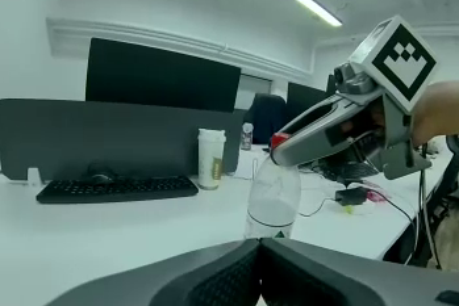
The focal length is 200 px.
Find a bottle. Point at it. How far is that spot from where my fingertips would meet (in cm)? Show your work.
Where the fingertips would meet: pixel (267, 234), depth ~ 11.0 cm
Bottle: pixel (272, 201), depth ~ 24.2 cm
Forward = object depth - fingertip depth = 24.2 - 11.0 = 13.2 cm
Right of the fingertips ~ 1.6 cm
Down from the fingertips ~ 1.9 cm
Straight-line distance = sqrt(forward**2 + right**2 + down**2) = sqrt(13.2**2 + 1.6**2 + 1.9**2) = 13.4 cm
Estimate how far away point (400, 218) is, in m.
0.530
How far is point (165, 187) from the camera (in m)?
0.551
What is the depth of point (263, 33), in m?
3.669
